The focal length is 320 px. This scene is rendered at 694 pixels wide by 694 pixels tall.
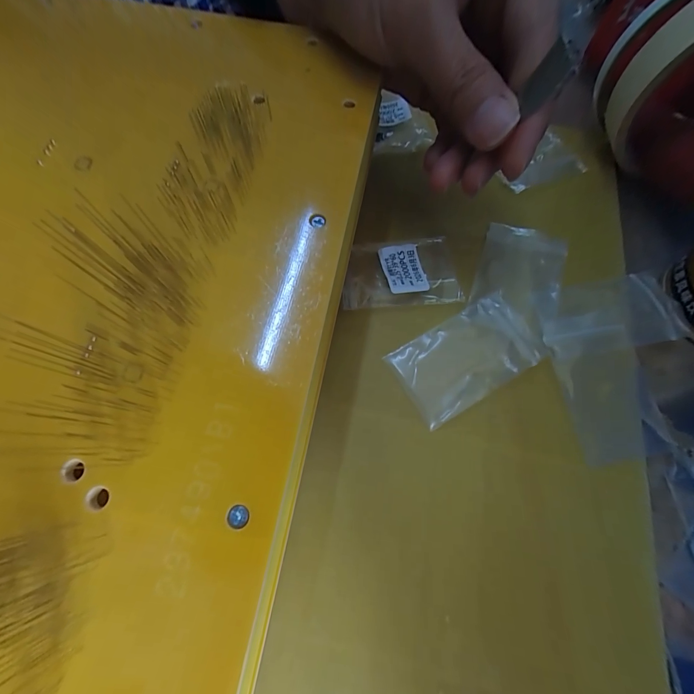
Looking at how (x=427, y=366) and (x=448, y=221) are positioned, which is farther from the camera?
(x=448, y=221)

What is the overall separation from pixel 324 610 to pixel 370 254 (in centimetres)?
15.4

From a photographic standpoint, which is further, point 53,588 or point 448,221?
point 448,221

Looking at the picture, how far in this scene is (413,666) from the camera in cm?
10.8

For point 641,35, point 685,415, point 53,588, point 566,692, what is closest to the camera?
point 53,588

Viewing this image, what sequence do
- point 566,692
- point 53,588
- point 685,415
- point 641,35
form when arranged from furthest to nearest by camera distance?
1. point 641,35
2. point 685,415
3. point 566,692
4. point 53,588

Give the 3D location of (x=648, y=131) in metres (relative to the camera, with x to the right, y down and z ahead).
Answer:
(0.184, -0.131, 0.198)

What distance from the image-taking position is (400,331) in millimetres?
154

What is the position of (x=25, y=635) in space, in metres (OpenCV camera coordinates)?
(-0.073, 0.066, 0.074)

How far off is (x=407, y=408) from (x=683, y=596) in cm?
12.1

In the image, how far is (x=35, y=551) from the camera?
0.258 feet

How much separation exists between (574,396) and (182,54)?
0.910ft

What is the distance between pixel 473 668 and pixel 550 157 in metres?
0.255

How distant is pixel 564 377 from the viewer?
0.145 metres

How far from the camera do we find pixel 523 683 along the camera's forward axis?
107mm

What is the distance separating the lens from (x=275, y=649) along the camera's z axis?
0.110 m

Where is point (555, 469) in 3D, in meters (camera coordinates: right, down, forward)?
(0.085, 0.050, 0.132)

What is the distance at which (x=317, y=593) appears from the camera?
11.6 cm

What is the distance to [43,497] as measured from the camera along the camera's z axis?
0.271 ft

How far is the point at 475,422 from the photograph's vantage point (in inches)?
5.43

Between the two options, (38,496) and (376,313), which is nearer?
(38,496)

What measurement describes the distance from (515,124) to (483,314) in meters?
0.075

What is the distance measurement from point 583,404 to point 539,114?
11.4 cm
